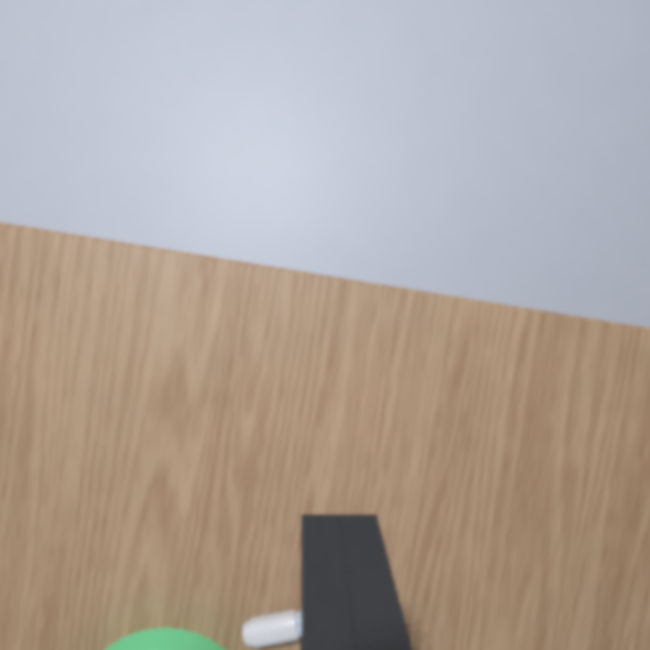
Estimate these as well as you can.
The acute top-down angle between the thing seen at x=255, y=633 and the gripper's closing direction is 11°.
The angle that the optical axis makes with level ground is 88°.
